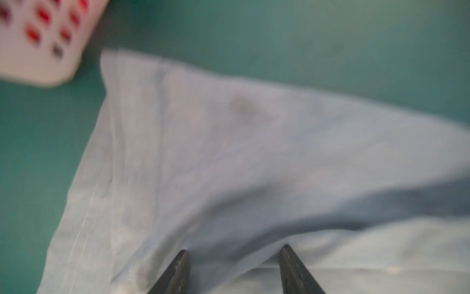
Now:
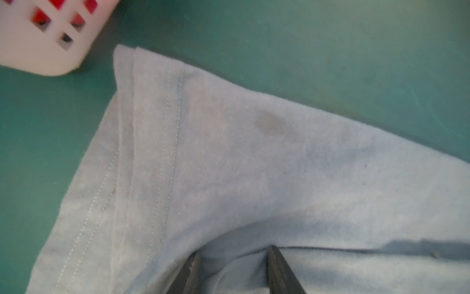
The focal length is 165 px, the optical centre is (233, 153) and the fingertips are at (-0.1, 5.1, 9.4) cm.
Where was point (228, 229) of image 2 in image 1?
[212, 205]
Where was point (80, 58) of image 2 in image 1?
[71, 66]
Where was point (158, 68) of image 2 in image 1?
[139, 66]
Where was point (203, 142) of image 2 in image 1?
[185, 129]
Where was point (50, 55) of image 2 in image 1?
[46, 66]
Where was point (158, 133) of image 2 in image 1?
[144, 124]
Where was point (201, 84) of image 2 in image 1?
[177, 77]
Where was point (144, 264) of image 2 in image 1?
[140, 242]
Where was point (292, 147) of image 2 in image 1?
[267, 124]
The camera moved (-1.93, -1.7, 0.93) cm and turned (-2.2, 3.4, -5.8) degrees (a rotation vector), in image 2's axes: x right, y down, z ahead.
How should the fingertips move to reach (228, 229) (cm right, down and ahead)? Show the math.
In image 1: (212, 205)
Lens distortion: small
With the camera's turn undone = (212, 205) rotated by (2.2, -3.4, 5.8) degrees = (197, 196)
Shift in y = 196 - 229 = -33 px
Pixels from centre = 196 - 153 = 43 px
Depth = (focal length * move down - pixels from centre * move ahead) / shift = (165 * (-1.7) - 43 * 0.93) / (-33) = (-280.5 - 39.99) / (-33) = -320.49 / (-33) = 9.7 cm
Right of the camera: about -0.3 cm
Down from the camera: about 4.2 cm
From the fingertips = (right, down, depth) - fingertips = (-0.3, 4.2, 9.7) - (-0.1, 5.1, 9.4) = (-0.2, -0.9, 0.3) cm
Between the fingers? maybe
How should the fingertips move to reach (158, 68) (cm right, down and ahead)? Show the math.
In image 1: (139, 66)
Lens distortion: small
With the camera's turn undone = (139, 66) rotated by (2.2, -3.4, 5.8) degrees = (134, 44)
Shift in x = 134 - 158 = -24 px
Pixels from centre = 134 - 233 = -99 px
Depth = (focal length * move right - pixels from centre * move ahead) / shift = (165 * (-1.93) - (-99) * 0.93) / (-24) = (-318.45 - (-92.07)) / (-24) = -226.38 / (-24) = 9.4 cm
Right of the camera: about -4.3 cm
Down from the camera: about -4.5 cm
From the fingertips = (right, down, depth) - fingertips = (-4.3, -4.5, 9.4) - (-0.1, 5.1, 9.4) = (-4.2, -9.6, 0.0) cm
Between the fingers? no
